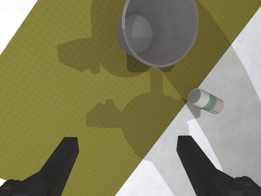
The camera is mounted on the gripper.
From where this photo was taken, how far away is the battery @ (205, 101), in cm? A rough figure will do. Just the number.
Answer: 30
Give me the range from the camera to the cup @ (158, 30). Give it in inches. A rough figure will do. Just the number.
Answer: 10
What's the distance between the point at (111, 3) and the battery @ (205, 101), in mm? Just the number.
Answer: 229
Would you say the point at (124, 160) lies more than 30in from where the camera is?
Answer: No
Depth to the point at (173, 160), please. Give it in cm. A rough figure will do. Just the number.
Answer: 36
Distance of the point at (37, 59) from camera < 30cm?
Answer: Yes
